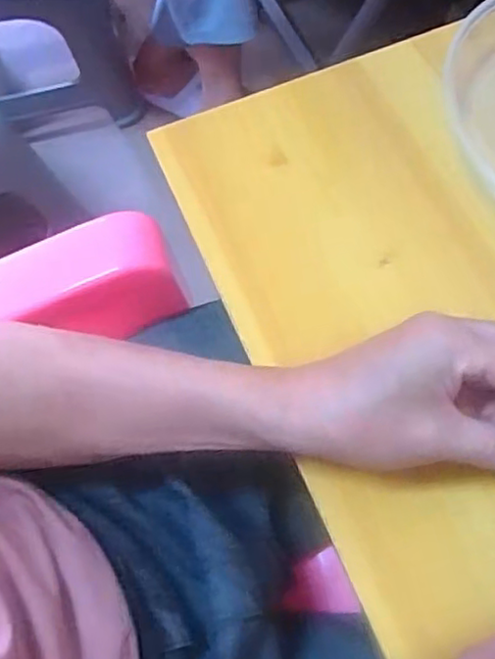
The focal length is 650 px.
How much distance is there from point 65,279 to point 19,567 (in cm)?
17.2

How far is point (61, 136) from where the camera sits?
113.4 centimetres

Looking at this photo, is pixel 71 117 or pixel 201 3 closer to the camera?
pixel 201 3

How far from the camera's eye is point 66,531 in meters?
0.36

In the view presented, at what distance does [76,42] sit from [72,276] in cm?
66.9

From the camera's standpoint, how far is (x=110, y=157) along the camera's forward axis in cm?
118.2

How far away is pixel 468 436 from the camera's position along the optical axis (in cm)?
31.1

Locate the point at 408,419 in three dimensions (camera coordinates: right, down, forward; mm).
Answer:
(76, 42, 309)

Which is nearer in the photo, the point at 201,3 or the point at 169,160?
the point at 169,160

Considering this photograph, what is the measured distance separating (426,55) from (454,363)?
0.896ft

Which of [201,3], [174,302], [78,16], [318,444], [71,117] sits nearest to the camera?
[318,444]

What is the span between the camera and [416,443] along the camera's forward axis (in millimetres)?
314

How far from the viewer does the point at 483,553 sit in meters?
0.34

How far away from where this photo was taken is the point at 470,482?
14.08 inches

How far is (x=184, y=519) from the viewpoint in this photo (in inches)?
16.54

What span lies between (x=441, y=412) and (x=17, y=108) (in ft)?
3.17

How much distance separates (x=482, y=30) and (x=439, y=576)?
15.50 inches

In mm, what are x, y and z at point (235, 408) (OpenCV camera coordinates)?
(-5, 38, 331)

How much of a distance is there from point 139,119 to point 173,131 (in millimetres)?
704

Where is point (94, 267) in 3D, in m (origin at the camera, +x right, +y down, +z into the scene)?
(-0.096, -0.041, 0.423)

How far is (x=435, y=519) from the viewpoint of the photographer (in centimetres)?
35.2

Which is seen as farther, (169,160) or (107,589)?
(169,160)

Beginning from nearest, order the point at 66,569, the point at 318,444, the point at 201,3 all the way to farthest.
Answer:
1. the point at 318,444
2. the point at 66,569
3. the point at 201,3
